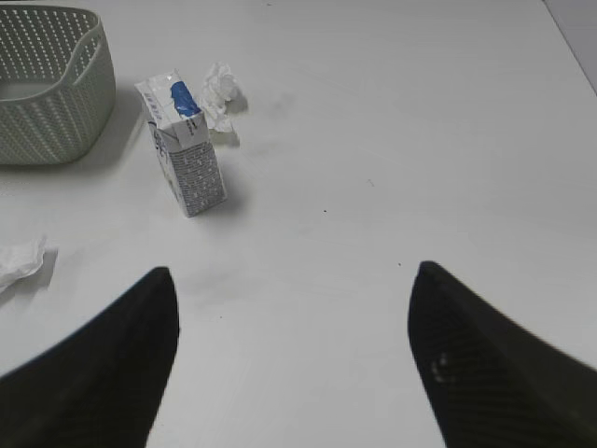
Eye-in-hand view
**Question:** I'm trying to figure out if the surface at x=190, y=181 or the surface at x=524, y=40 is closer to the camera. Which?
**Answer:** The surface at x=190, y=181 is nearer.

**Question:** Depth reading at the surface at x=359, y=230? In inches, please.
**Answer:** Around 15.5 inches.

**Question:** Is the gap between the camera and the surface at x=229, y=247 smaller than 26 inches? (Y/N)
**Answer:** Y

